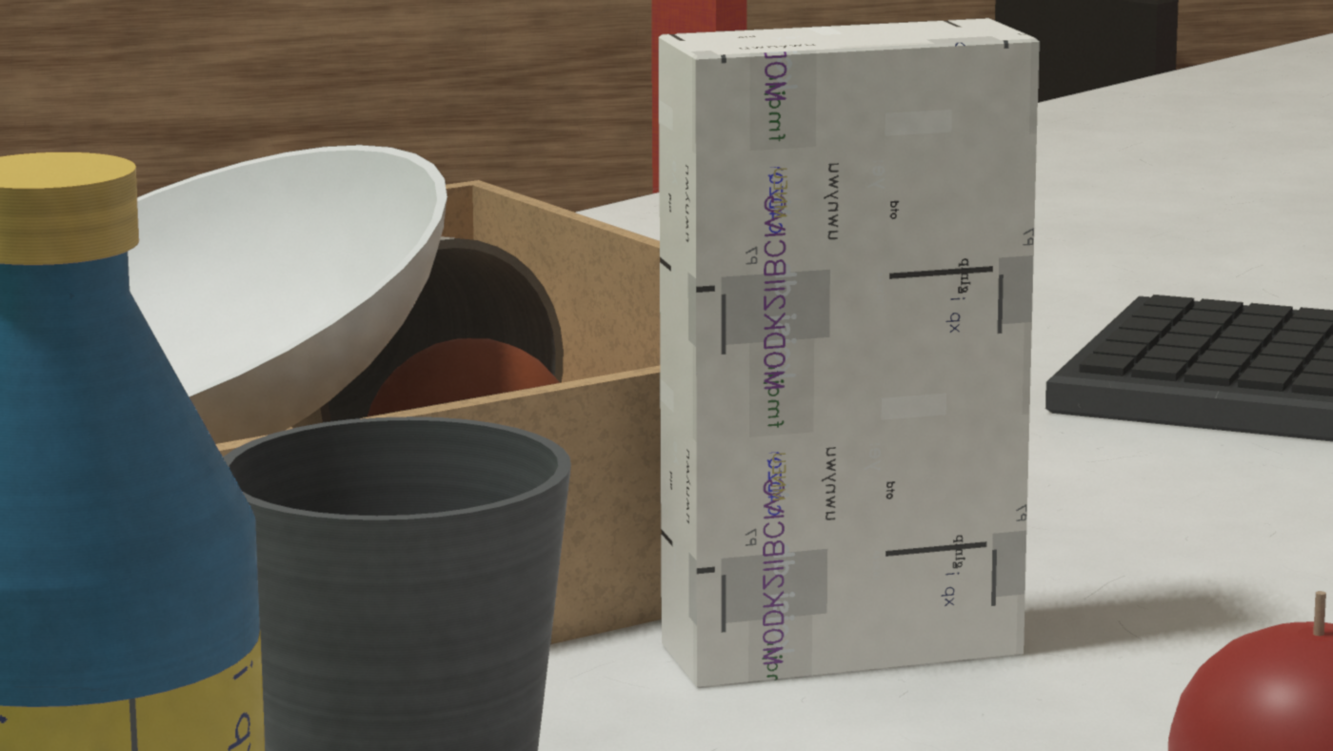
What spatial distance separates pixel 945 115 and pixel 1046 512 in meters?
0.216

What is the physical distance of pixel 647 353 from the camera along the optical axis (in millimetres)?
1113

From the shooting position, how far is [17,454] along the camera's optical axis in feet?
1.801

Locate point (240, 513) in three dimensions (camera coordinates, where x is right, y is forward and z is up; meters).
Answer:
(-0.074, 0.573, -0.024)

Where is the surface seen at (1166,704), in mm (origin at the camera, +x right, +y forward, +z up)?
(136, 897, -89)

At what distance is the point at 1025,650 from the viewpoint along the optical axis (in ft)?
3.080

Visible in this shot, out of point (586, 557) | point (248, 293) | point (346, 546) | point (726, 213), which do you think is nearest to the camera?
point (346, 546)

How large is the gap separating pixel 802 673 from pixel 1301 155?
30.47 inches

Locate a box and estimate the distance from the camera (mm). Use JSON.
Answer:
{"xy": [845, 346], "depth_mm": 895}

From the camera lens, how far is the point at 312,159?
1042mm

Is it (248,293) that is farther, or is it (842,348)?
(248,293)

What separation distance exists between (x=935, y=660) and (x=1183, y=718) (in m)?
0.164

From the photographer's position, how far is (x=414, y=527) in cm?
72.9

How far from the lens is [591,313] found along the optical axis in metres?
1.140

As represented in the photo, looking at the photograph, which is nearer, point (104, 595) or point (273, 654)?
point (104, 595)

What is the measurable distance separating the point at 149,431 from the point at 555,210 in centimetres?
60.3

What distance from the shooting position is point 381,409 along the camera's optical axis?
99.3 centimetres

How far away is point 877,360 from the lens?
899 mm
